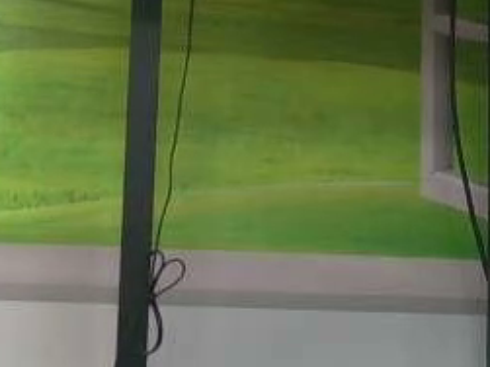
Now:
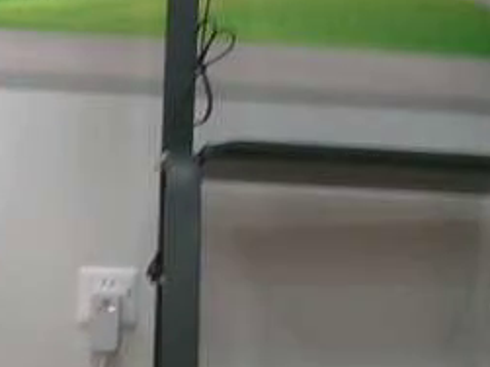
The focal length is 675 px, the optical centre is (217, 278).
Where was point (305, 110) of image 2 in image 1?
[267, 315]
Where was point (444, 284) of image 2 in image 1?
out of view
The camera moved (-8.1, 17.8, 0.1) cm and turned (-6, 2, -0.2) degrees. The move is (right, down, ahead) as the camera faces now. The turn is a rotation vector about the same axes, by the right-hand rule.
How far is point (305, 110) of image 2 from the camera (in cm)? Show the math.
Same point in image 1: (267, 315)
Lens distortion: small
Corrected for the turn = (267, 315) rotated by (6, -2, 0.2) degrees = (243, 244)
Disparity in y = 244 - 110 = 134 px
Pixels from centre = 244 - 278 = -34 px
Depth = (focal length * move down - pixels from centre * move ahead) / disparity = (675 * 17.8 - (-34) * 0.1) / 134 = (12015 - (-3.4)) / 134 = 12018.4 / 134 = 89.7 cm
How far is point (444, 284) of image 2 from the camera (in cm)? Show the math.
Same point in image 1: out of view, so can't triangulate
Depth by eye: about 91.3 cm
